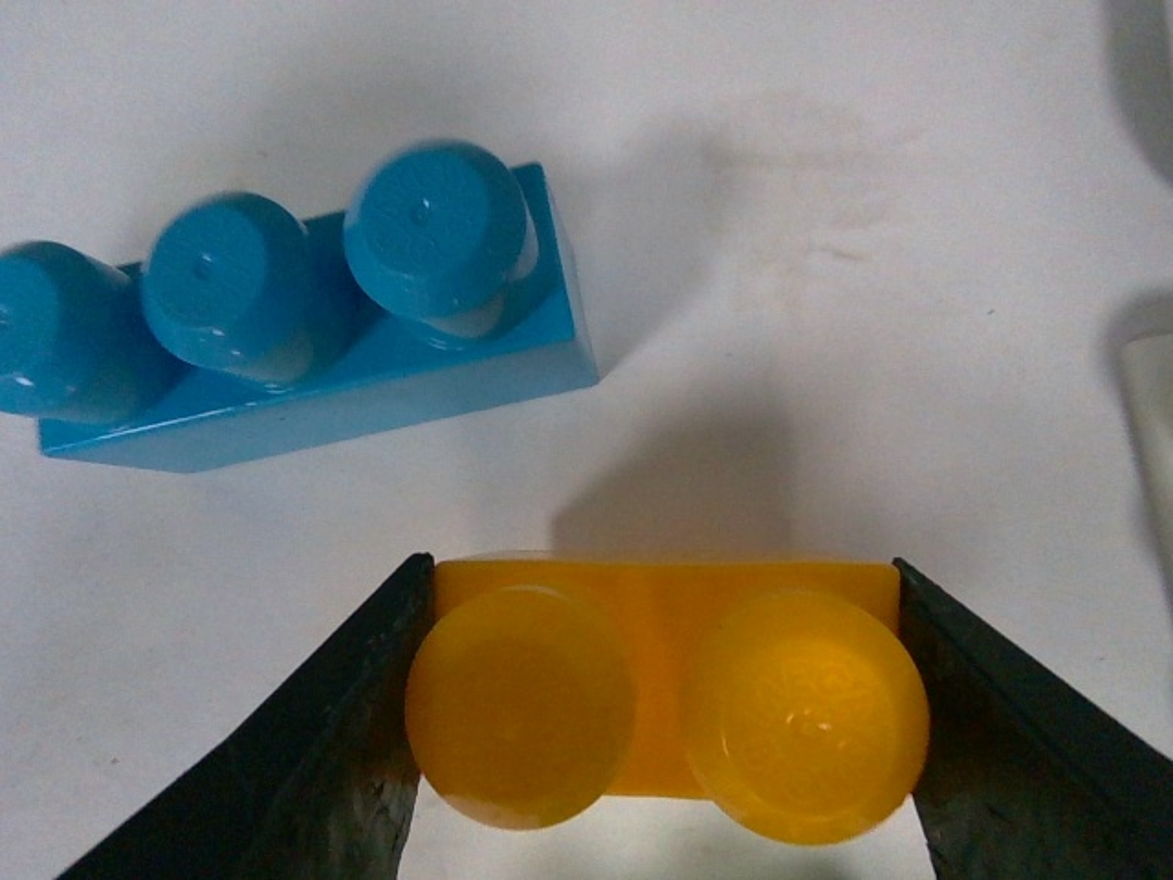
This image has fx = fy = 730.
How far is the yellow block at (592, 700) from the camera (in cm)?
7.7
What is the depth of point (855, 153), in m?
0.160
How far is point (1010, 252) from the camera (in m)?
0.153
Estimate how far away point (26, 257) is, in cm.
10.9
